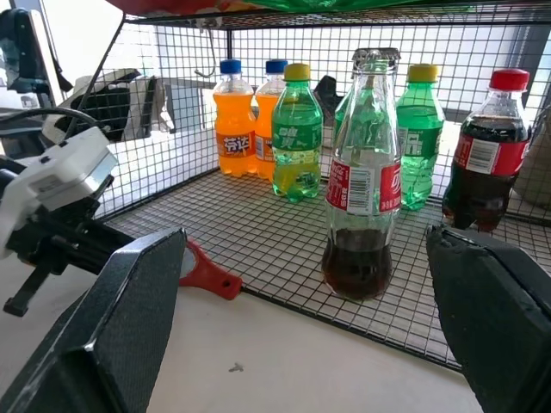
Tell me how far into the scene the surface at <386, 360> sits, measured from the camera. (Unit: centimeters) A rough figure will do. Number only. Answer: 22
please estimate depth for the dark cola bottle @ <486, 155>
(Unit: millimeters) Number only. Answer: 322
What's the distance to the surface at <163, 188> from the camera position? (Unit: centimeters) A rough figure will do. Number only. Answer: 45
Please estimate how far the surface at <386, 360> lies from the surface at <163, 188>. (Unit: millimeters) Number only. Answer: 341
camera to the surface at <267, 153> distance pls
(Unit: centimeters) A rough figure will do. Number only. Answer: 47
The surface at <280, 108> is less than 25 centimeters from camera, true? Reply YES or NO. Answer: NO
